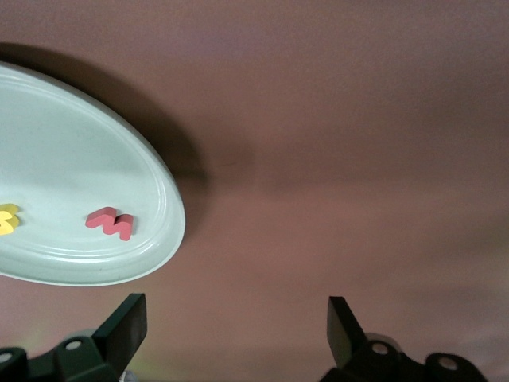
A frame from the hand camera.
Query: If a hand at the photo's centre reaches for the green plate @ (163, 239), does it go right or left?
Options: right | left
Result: left
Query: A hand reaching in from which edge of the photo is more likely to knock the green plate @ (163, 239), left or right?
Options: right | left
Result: left
